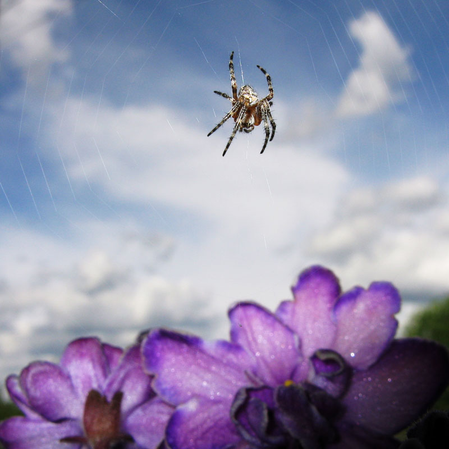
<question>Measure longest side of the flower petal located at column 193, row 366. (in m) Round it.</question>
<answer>0.02 m</answer>
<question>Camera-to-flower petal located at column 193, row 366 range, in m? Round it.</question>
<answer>0.13 m</answer>
